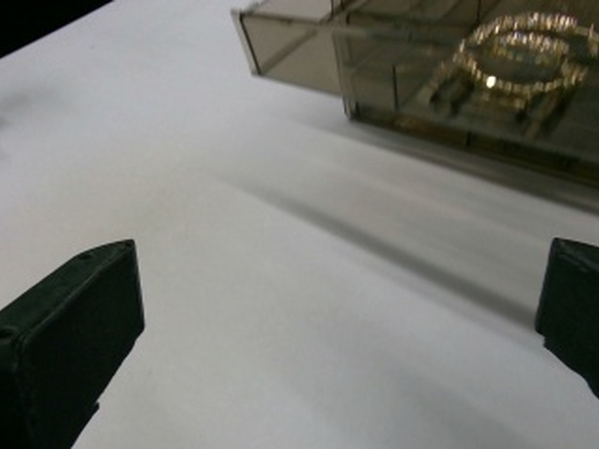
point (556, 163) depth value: 19.8 cm.
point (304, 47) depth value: 15.9 cm.
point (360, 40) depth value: 14.0 cm.
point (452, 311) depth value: 16.7 cm.
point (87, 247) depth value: 23.9 cm.
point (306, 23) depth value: 15.0 cm.
